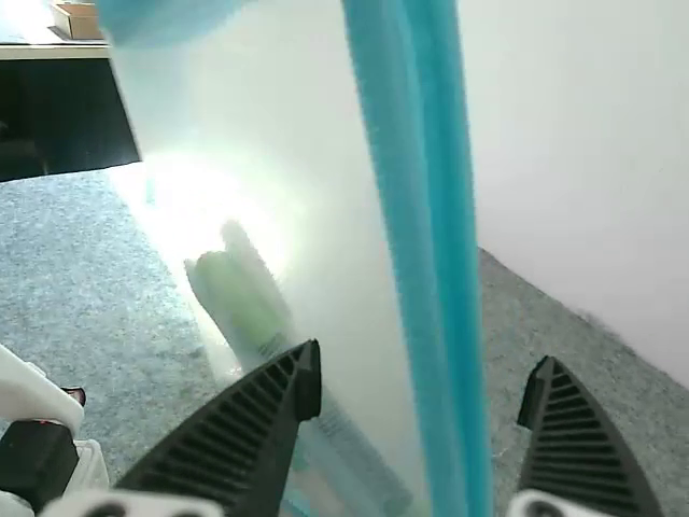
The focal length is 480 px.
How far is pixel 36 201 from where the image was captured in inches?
21.44

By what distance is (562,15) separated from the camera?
19.23 inches

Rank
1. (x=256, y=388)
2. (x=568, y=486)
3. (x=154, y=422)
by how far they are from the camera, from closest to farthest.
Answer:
(x=568, y=486)
(x=256, y=388)
(x=154, y=422)

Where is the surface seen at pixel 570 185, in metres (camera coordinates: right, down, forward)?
(0.233, -0.079, 0.526)

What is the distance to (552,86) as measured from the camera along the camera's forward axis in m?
0.514

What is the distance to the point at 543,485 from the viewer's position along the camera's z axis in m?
0.080

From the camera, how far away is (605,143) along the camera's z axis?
490 mm

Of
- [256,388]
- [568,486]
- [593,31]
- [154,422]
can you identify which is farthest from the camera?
[593,31]

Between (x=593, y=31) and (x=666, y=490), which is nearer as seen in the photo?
(x=666, y=490)

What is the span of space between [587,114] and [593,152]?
0.127 ft

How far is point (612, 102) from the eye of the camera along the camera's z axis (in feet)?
1.561

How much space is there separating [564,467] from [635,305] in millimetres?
490

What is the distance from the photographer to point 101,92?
50.53 inches

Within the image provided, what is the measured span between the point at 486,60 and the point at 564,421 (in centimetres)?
54.9

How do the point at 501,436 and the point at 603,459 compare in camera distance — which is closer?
the point at 603,459

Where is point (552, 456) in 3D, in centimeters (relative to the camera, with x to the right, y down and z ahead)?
(3.5, 3.5, 8.6)

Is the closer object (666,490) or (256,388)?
(256,388)

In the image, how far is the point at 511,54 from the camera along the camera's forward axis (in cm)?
53.9

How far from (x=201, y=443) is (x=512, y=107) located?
55.1cm

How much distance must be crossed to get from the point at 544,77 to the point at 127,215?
1.577 ft

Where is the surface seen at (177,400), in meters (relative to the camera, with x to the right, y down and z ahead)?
(-0.135, 0.108, 0.372)

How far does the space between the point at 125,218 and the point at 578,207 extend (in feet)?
1.638

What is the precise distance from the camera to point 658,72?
44.0 centimetres
